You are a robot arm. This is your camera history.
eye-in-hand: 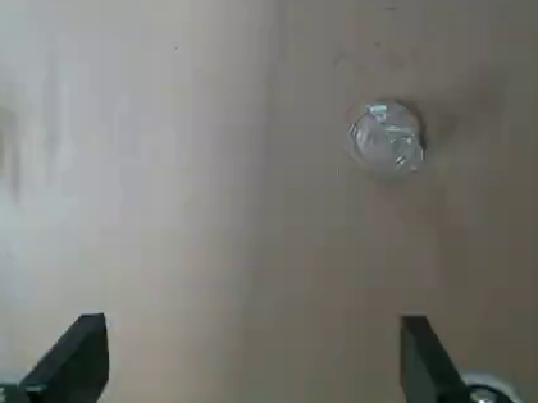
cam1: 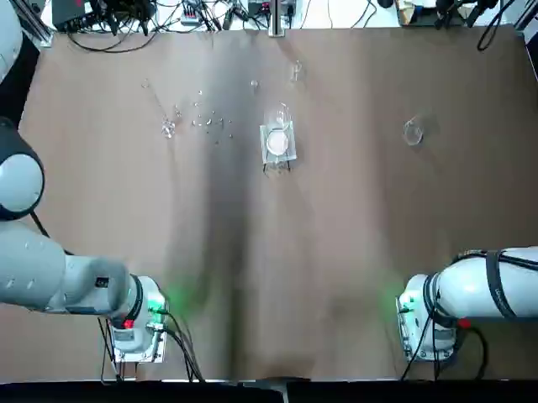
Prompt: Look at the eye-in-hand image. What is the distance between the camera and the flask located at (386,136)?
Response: ~59.9 centimetres.

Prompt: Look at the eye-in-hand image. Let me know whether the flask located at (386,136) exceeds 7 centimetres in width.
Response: Yes.

